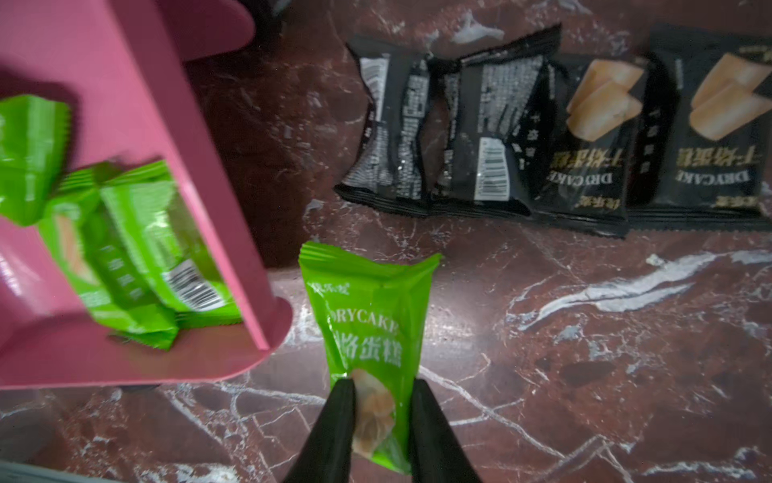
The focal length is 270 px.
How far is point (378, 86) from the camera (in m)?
0.121
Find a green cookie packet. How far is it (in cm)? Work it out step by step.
Location: (162, 238)
Opposite edges: (128, 171), (206, 326)
Apparent span = sqrt((206 - 128)**2 + (326 - 171)**2) = 174 px
Real span ~ 7.4 cm
Depth = focal length * real span / apparent span = 270 * 7.4 / 174 = 11.5 cm
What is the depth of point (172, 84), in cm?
8.8
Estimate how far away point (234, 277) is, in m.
0.105
